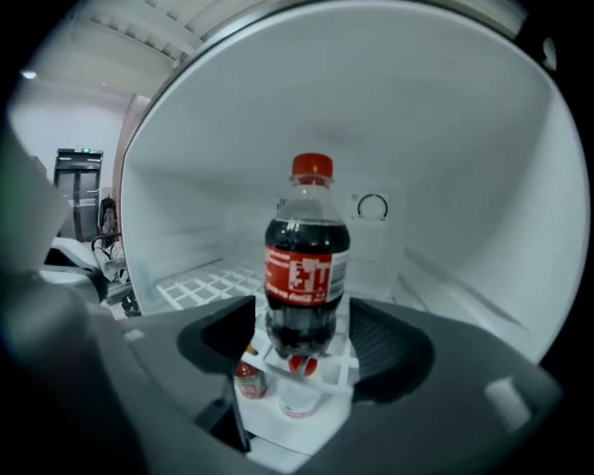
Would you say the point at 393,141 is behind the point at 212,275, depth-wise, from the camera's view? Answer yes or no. No
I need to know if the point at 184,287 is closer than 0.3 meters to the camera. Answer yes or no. Yes
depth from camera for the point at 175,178 0.176 meters
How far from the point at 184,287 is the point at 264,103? 0.249 meters
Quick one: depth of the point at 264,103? 0.063 meters
